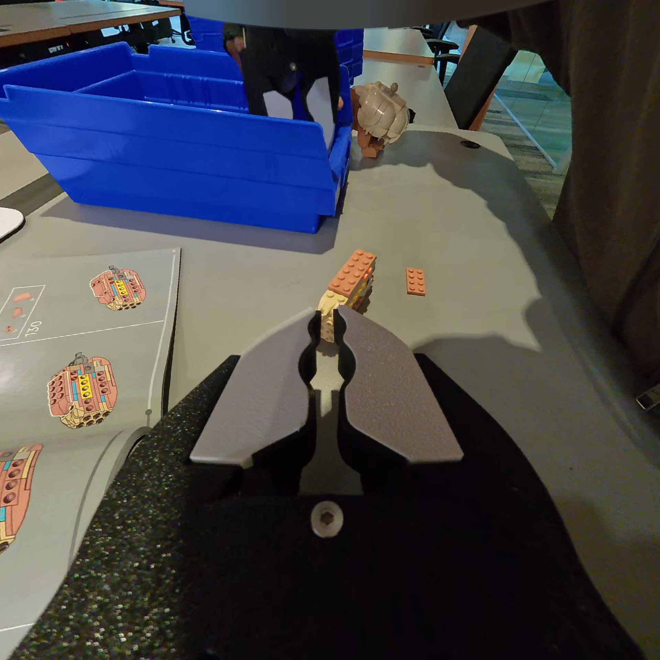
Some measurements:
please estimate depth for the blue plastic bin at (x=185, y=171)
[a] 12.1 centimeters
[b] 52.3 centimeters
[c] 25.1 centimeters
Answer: [c] 25.1 centimeters
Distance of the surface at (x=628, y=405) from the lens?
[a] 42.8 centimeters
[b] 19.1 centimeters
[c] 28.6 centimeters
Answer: [b] 19.1 centimeters
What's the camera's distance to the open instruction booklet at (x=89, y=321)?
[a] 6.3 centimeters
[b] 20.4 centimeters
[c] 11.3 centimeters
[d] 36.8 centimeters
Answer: [b] 20.4 centimeters
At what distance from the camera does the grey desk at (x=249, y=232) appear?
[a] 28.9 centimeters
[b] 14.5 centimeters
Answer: [a] 28.9 centimeters
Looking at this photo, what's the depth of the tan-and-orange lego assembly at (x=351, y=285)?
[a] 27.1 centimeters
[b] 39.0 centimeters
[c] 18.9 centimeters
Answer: [c] 18.9 centimeters
